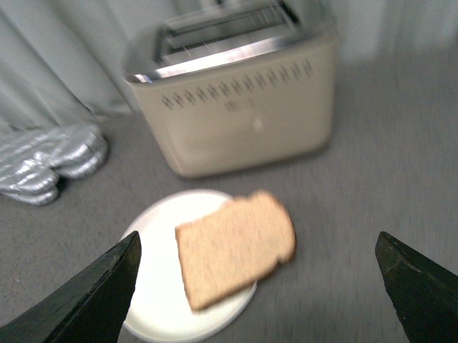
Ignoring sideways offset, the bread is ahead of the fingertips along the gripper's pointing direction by 16.1 centimeters.
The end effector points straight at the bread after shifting 0.1 centimeters to the left and 15.8 centimeters down.
